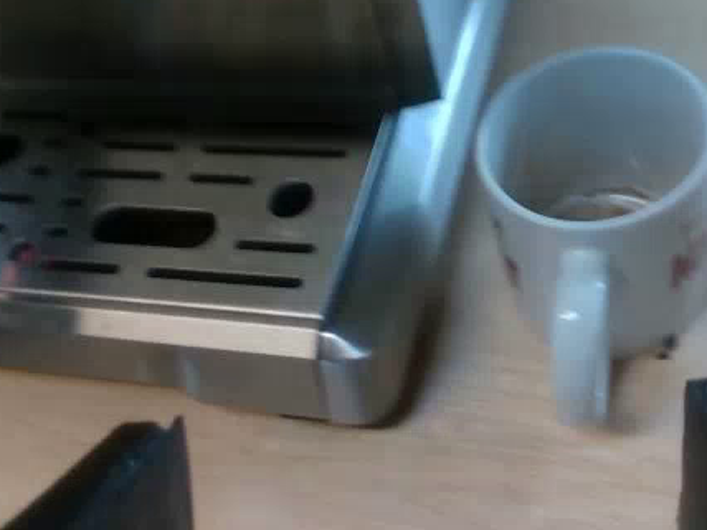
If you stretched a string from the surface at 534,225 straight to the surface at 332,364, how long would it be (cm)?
~9.2 centimeters
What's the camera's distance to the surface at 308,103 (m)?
~0.434 meters
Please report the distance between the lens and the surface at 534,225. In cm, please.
~32.9 centimeters
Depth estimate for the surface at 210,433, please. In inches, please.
~16.7 inches
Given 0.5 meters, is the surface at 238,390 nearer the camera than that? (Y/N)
Y
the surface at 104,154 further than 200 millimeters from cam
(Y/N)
Y
